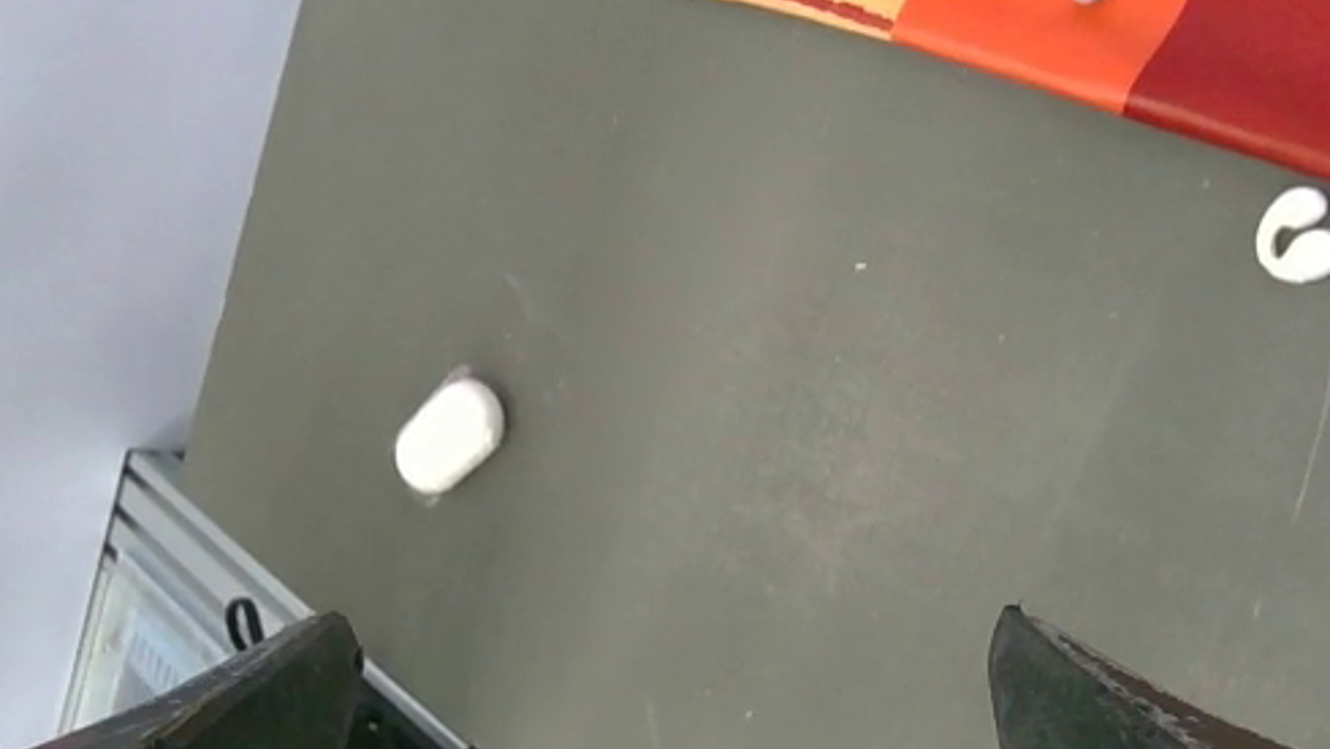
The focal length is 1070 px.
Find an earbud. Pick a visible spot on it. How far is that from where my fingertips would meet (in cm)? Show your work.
Where the fingertips would meet: at (673, 633), depth ≈ 14.9 cm
Earbud: at (1312, 256), depth ≈ 31.5 cm
Ahead = object depth - fingertip depth = 31.5 - 14.9 = 16.6 cm
Right of the fingertips ≈ 18.7 cm
Down from the fingertips ≈ -9.0 cm
Straight-line distance = √(ahead² + right² + down²) = √(16.6² + 18.7² + (-9.0)²) = 26.6 cm
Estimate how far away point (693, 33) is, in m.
0.45
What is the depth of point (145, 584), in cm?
70.1
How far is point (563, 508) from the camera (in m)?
0.50
